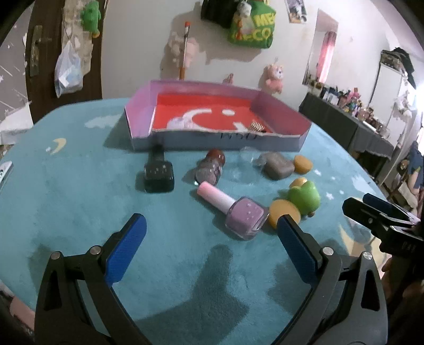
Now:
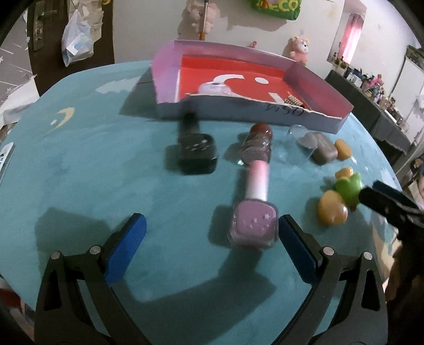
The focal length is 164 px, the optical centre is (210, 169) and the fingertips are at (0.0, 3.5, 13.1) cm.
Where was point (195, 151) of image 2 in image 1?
[157, 174]
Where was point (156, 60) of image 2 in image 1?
[133, 100]
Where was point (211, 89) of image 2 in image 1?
[176, 124]
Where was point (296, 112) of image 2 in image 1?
[249, 136]
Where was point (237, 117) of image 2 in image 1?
[197, 146]
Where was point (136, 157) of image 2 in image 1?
[114, 180]
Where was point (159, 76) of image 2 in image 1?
[136, 114]
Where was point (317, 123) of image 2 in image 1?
[277, 144]
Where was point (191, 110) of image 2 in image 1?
[158, 142]
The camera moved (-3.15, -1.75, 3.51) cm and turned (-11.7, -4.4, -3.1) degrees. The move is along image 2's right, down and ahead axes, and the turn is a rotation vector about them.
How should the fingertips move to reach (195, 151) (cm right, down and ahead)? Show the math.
In image 1: (157, 174)
Lens distortion: too large to triangulate
Depth by eye: about 13.6 cm
Right of the camera = (x - centre x) * depth / focal length = (195 - 210) * 13.6 / 164 = -1.2 cm
Down from the camera = (y - centre y) * depth / focal length = (151 - 169) * 13.6 / 164 = -1.5 cm
Offset = (right, down, depth) - fingertips = (-1.2, -1.5, 13.6) - (0.0, 3.5, 13.1) = (-1.2, -5.0, 0.5) cm
Would closing now pinch that exact spot? no
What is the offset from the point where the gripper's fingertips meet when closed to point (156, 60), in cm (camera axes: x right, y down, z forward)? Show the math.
In image 1: (133, 100)
Lens distortion: too large to triangulate
Depth by eye: about 15.5 cm
Right of the camera: about -6.4 cm
Down from the camera: about -12.8 cm
Offset = (right, down, depth) - fingertips = (-6.4, -12.8, 15.5) - (0.0, 3.5, 13.1) = (-6.4, -16.3, 2.4) cm
Would closing now pinch that exact spot? no
